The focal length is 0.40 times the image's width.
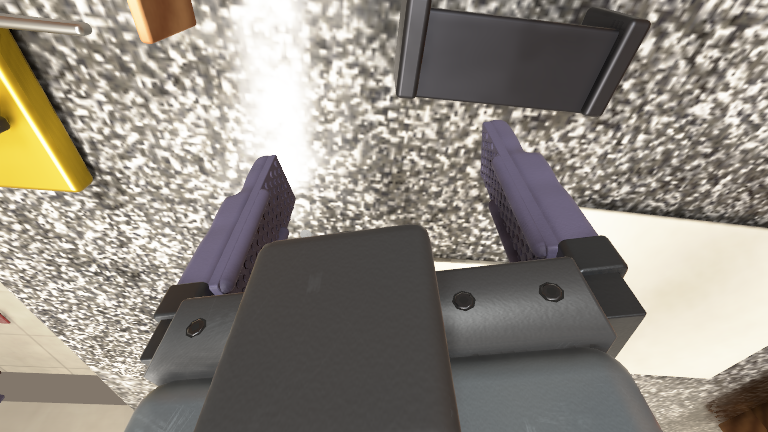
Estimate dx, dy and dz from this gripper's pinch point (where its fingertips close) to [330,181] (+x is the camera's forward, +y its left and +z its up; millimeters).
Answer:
(132, 46, 6)

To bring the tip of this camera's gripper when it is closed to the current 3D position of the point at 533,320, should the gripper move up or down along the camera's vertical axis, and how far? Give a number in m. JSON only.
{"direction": "down", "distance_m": 0.046}

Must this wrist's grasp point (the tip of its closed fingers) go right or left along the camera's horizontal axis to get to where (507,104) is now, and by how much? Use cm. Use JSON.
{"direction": "right", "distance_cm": 7.3}

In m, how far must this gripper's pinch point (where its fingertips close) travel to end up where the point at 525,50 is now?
0.10

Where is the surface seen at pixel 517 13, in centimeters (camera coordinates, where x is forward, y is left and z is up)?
(20.7, -8.6, 13.0)

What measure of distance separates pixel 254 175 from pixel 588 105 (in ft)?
0.60

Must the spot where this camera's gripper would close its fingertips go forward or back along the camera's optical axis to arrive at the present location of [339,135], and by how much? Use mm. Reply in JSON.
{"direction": "forward", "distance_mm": 104}

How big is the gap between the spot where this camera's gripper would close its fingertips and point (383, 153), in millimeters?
117

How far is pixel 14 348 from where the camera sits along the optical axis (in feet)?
7.02

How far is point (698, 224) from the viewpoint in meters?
0.30

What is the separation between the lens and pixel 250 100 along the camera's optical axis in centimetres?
24.2

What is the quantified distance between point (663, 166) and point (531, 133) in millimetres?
128

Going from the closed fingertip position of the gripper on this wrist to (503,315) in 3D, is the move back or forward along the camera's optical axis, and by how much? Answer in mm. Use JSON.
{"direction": "back", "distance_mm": 92}

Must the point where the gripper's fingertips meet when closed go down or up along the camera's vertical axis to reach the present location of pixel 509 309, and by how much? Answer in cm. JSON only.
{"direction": "down", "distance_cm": 4.4}

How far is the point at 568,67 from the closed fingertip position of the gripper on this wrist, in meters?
0.12

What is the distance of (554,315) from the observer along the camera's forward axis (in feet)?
0.20

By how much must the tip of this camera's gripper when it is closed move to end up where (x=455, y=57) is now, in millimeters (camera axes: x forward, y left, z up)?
(15, -40, 59)

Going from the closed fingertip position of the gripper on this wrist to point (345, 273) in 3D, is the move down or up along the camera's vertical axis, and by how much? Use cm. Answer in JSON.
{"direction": "down", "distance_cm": 3.4}

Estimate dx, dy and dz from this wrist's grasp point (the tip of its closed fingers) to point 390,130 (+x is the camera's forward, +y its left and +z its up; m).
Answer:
(0.101, -0.007, 0.043)

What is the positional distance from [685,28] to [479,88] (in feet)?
0.51
